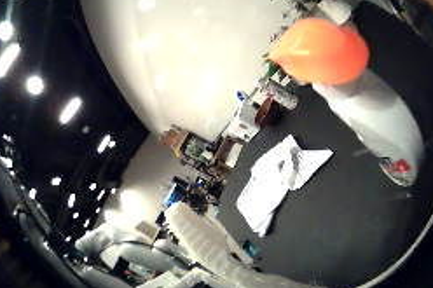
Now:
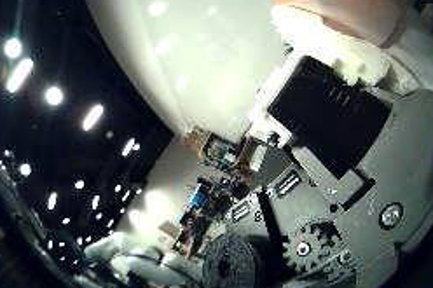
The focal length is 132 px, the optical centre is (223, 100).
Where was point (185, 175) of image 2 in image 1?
[160, 175]
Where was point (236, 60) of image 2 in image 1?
[220, 64]
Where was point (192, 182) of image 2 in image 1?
[168, 182]
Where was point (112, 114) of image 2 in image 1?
[89, 108]
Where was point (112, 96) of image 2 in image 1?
[90, 89]
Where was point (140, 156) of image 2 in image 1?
[115, 154]
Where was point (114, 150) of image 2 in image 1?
[89, 147]
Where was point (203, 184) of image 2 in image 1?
[179, 183]
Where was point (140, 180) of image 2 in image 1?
[115, 179]
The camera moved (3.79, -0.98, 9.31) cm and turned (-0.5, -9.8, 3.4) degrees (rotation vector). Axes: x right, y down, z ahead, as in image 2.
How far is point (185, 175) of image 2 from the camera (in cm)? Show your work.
In image 1: (160, 175)
Lens distortion: too large to triangulate
Depth by eye ~ 546.3 cm
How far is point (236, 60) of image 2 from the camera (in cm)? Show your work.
In image 1: (220, 64)
Lens distortion: small
With the camera's turn undone = (220, 64) rotated by (0.5, 9.8, -3.4) degrees = (241, 62)
Shift in x = 241 - 236 = 5 px, too small to triangulate
Depth by eye ~ 94.4 cm
